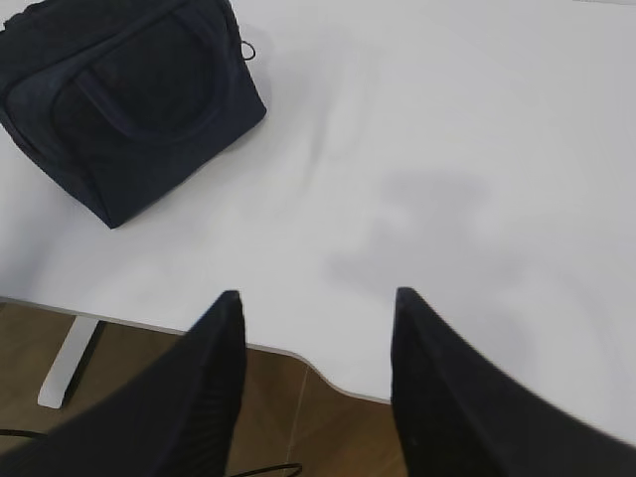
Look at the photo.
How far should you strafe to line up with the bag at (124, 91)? Left 0.159 metres
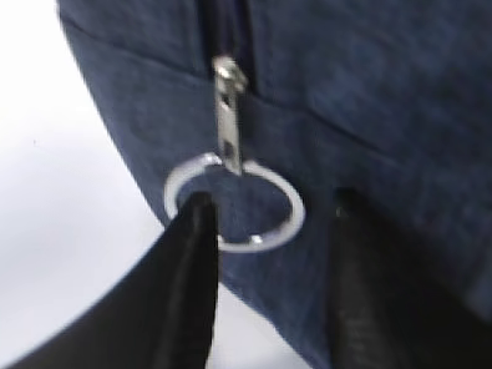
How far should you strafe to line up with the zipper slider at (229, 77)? Left 0.007 metres
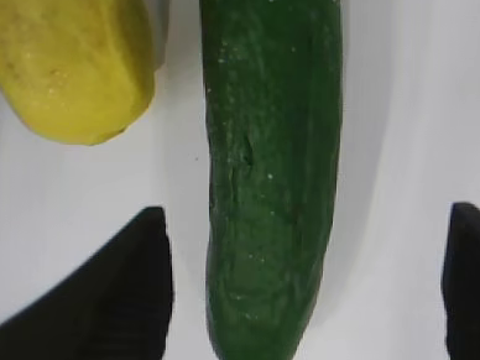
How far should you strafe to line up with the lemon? Left 0.066 metres
